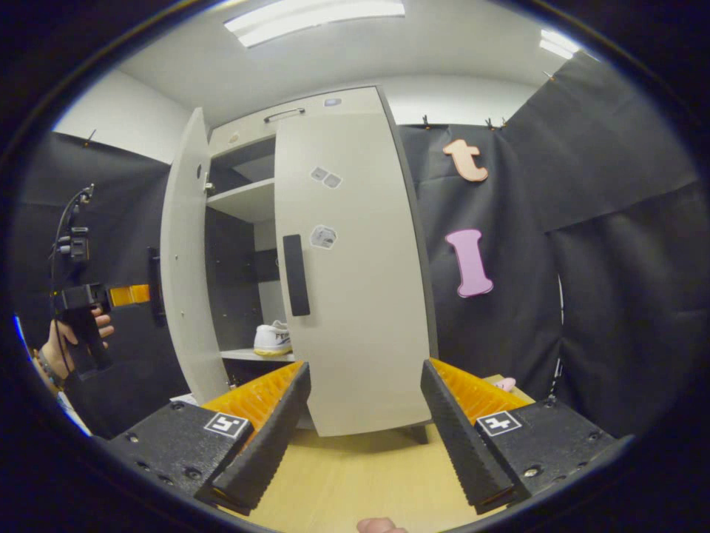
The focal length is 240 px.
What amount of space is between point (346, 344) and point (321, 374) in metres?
0.083

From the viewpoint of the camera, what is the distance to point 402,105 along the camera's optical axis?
1079 mm

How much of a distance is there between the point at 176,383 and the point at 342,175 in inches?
43.77

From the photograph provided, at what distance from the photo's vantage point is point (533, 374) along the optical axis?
81.0 centimetres

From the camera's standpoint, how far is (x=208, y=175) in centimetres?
50.7

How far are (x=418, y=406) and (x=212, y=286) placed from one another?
0.567 meters

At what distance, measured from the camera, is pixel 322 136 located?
0.450 m

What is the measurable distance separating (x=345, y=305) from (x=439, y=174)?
35.80 inches

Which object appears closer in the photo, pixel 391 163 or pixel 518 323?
pixel 391 163

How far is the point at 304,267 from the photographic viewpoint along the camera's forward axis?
1.353 feet

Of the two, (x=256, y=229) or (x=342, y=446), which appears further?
(x=256, y=229)

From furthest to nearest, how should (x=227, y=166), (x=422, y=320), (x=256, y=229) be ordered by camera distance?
1. (x=256, y=229)
2. (x=227, y=166)
3. (x=422, y=320)

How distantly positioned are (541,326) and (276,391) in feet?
3.895

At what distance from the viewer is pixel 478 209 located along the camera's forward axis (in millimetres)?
924

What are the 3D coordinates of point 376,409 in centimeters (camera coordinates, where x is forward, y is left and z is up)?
(38.5, -4.2, -31.8)

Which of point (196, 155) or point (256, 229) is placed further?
point (256, 229)

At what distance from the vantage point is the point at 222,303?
21.69 inches

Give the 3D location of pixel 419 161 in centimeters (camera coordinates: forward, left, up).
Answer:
(102.3, -31.2, 58.1)

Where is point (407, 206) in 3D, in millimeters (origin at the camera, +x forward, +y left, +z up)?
(432, -101, 131)

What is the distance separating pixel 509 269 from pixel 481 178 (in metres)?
0.502

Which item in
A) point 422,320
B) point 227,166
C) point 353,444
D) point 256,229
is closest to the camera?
point 422,320

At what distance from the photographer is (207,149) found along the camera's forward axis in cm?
48.1

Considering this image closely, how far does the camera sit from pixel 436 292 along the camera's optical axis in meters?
0.934
